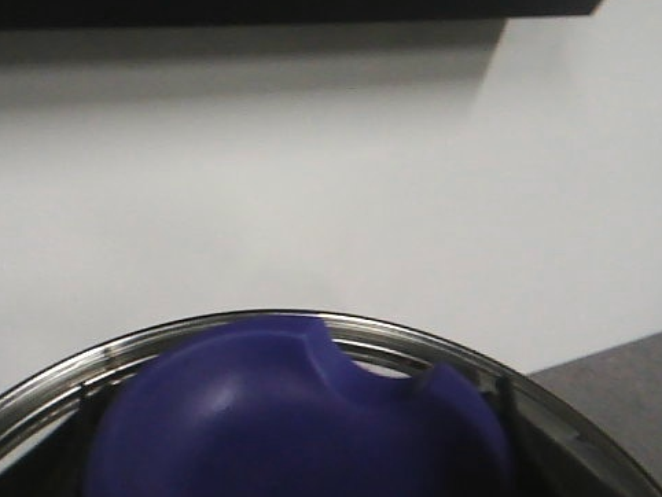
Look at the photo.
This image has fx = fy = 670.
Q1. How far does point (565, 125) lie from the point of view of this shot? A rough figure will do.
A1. roughly 20 inches

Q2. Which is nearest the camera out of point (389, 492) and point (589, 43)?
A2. point (389, 492)

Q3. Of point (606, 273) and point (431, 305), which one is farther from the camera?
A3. point (606, 273)

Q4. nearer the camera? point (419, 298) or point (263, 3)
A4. point (263, 3)

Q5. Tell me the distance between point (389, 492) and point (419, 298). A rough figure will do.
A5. roughly 16 inches

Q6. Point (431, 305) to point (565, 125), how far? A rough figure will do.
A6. roughly 6 inches

